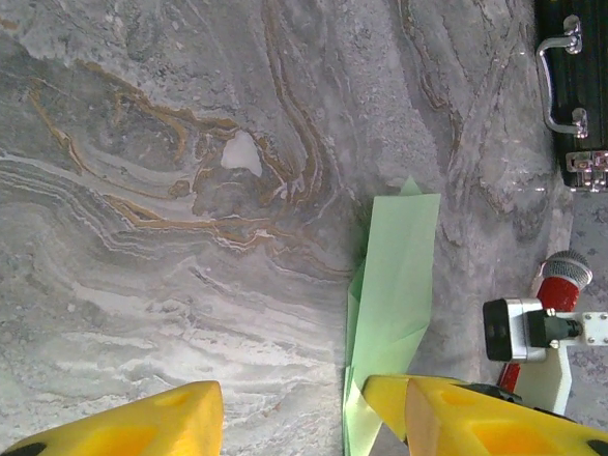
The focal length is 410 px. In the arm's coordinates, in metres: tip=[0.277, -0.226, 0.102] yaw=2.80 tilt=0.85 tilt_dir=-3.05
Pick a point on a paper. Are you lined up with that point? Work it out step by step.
Paper: pixel (397, 295)
Where the gripper would land if lowered straight down: (145, 321)
Offset right in the image: about 0.166 m
Offset up in the image: about -0.017 m (measured parallel to the ground, though from here the point appears above the landing spot)
Image right, in the arm's axes = (cos(yaw), sin(yaw)) = (cos(2.80), sin(2.80)) = (-0.942, 0.335)
Image up, in the arm's axes = (-sin(yaw), cos(yaw)) = (-0.335, -0.942)
Move = offset right * image right + offset up * image up = 0.166 * (-0.942, 0.335) + (-0.017) * (-0.335, -0.942) = (-0.151, 0.072) m
Goal = tip + move = (0.277, -0.226) + (-0.151, 0.072) = (0.126, -0.154) m
Distance to move = sqrt((-0.151)^2 + 0.072^2) = 0.167 m
Lined up (within 0.02 m)? 0.167 >= 0.02, so no
